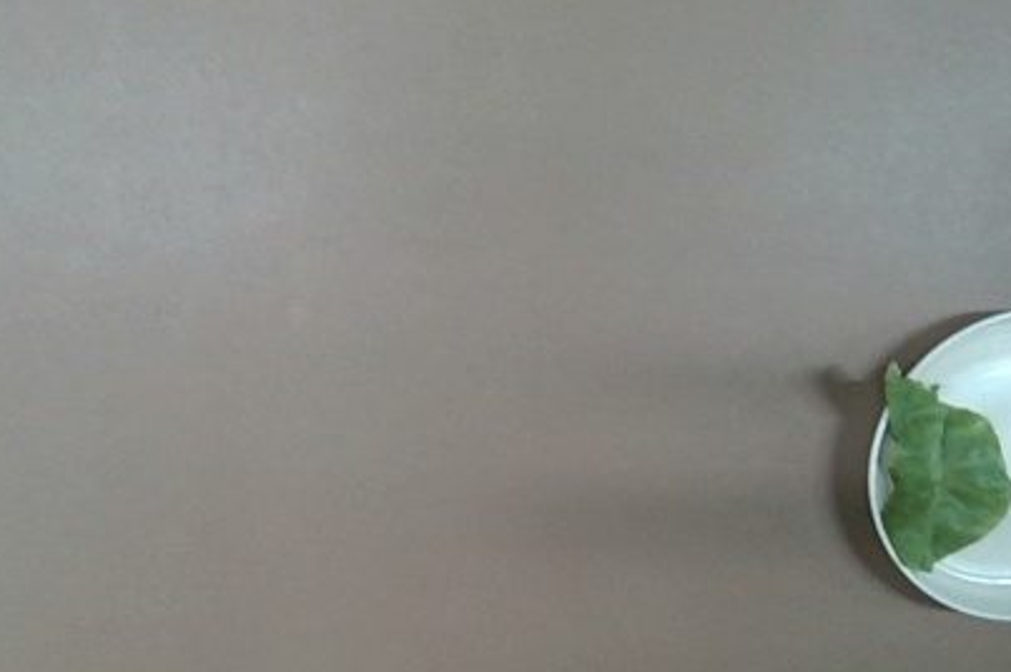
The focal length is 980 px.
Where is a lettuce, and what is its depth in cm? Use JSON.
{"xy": [947, 475], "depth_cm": 60.7}
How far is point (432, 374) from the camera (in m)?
0.629
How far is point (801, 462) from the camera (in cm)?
62.7
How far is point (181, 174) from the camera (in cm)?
61.5
